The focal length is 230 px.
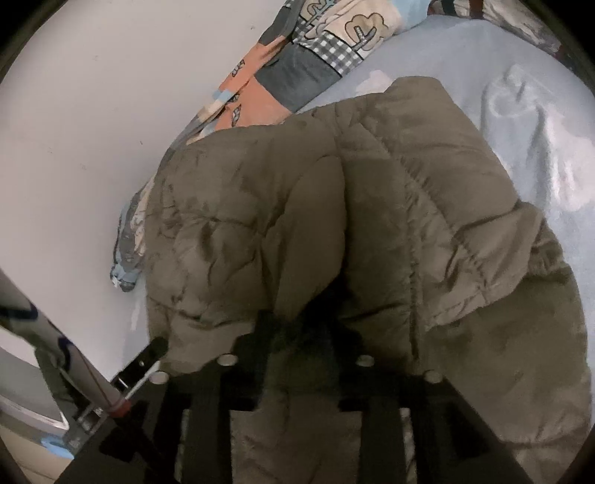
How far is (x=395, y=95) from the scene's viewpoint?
13.7 cm

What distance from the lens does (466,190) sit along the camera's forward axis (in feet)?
0.31

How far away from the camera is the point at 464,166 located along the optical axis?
0.10 meters

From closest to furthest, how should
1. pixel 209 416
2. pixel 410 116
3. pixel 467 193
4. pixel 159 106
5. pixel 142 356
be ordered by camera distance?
pixel 209 416, pixel 467 193, pixel 410 116, pixel 142 356, pixel 159 106

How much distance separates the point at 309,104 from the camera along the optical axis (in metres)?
0.35

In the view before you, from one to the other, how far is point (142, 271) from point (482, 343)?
1021mm

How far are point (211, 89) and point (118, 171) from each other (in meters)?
0.69

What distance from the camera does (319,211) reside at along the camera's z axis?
4.96 inches

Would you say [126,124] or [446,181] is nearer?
[446,181]

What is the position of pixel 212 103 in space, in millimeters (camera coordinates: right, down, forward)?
(-195, -371, 436)

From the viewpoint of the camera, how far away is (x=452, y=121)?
4.10 inches

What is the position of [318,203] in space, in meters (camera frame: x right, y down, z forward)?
(0.014, -0.031, 0.127)

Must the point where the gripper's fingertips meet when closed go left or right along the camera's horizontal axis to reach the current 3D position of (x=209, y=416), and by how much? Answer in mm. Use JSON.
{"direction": "left", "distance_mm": 26}

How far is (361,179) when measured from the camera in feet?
0.44

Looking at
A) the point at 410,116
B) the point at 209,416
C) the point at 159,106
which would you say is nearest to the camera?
the point at 209,416

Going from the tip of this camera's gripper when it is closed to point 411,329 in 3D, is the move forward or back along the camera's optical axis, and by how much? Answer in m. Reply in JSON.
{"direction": "back", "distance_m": 0.035}

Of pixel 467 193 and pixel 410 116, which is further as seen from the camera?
pixel 410 116

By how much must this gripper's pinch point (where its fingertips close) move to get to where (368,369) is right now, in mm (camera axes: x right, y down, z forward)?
(26, 5, -55)

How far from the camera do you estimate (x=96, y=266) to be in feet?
2.60

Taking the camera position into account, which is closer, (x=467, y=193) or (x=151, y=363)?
(x=467, y=193)

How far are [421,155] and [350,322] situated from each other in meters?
0.11

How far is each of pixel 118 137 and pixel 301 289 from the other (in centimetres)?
122.0

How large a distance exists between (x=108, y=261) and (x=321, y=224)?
3.866 ft

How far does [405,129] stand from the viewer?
126 mm

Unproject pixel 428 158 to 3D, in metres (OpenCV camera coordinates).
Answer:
(0.082, -0.060, 0.112)

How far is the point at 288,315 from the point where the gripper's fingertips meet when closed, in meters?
0.01

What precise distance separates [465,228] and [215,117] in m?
0.55
